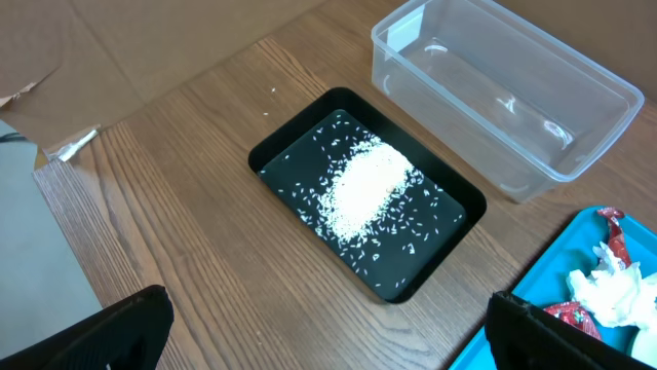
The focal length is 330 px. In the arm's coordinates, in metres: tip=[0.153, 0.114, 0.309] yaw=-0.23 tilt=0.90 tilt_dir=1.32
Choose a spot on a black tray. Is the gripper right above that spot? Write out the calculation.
Black tray: at (341, 98)
Spot straight below the gripper: (321, 335)
Gap right in the picture ≈ 0.024 m
Gap up in the picture ≈ 0.323 m
Picture right, in the arm's axes = (cos(yaw), sin(yaw)) = (cos(-0.23), sin(-0.23)) = (0.974, -0.228)
Picture up, in the arm's axes = (-sin(yaw), cos(yaw)) = (0.228, 0.974)
Move = gap right * picture right + gap up * picture up = 0.024 * (0.974, -0.228) + 0.323 * (0.228, 0.974) = (0.097, 0.309) m
Target = tip + move = (0.153, 0.114) + (0.097, 0.309) = (0.250, 0.423) m
Distance to move = sqrt(0.097^2 + 0.309^2) = 0.324 m
Lined up (within 0.02 m)? 0.324 >= 0.02, so no
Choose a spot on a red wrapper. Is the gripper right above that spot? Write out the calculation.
Red wrapper: at (569, 311)
Spot straight below the gripper: (321, 335)
Gap right in the picture ≈ 0.276 m
Gap up in the picture ≈ 0.024 m
Picture right, in the arm's axes = (cos(yaw), sin(yaw)) = (cos(-0.23), sin(-0.23)) = (0.974, -0.228)
Picture up, in the arm's axes = (-sin(yaw), cos(yaw)) = (0.228, 0.974)
Move = gap right * picture right + gap up * picture up = 0.276 * (0.974, -0.228) + 0.024 * (0.228, 0.974) = (0.274, -0.040) m
Target = tip + move = (0.153, 0.114) + (0.274, -0.040) = (0.427, 0.074) m
Distance to move = sqrt(0.274^2 + (-0.040)^2) = 0.277 m
Lined up (within 0.02 m)? 0.277 >= 0.02, so no
